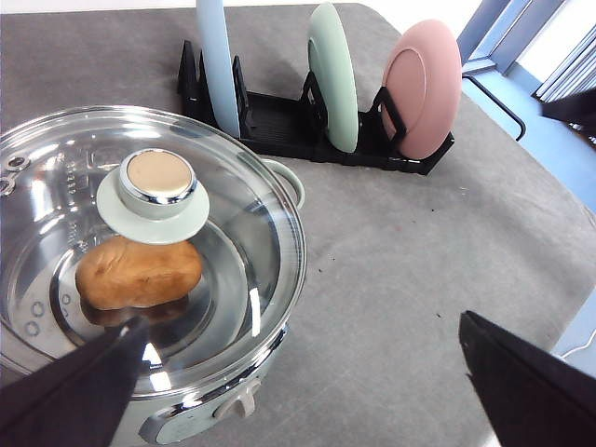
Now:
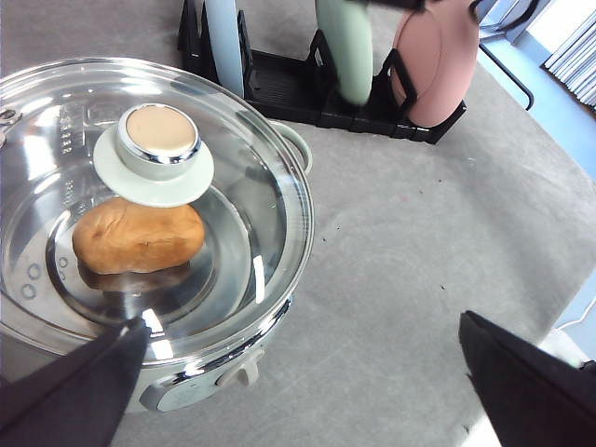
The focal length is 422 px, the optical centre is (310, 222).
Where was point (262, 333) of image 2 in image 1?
[257, 364]
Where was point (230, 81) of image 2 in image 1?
[227, 122]
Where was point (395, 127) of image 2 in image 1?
[387, 159]
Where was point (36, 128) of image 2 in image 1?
[43, 173]
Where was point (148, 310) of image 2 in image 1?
[148, 344]
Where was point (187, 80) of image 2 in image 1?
[185, 124]
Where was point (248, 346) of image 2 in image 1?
[243, 378]
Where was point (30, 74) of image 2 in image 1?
[37, 123]
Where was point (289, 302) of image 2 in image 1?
[283, 332]
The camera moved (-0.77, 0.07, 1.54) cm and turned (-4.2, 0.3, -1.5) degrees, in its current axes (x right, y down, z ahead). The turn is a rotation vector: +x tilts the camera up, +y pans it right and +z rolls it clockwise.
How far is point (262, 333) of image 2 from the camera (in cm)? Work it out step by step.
Match in image 1: (257, 364)
Lens distortion: small
Corrected for the turn = (257, 364) rotated by (4.2, -0.3, 1.5) degrees = (253, 329)
Disparity in x = 253 - 262 = -9 px, too small to triangulate
Depth by eye ≈ 28.6 cm
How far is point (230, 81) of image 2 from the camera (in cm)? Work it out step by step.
Match in image 1: (227, 122)
Lens distortion: small
Corrected for the turn = (227, 122) rotated by (4.2, -0.3, 1.5) degrees = (226, 86)
Disparity in y = 86 - 81 = 5 px, too small to triangulate
Depth by eye ≈ 47.8 cm
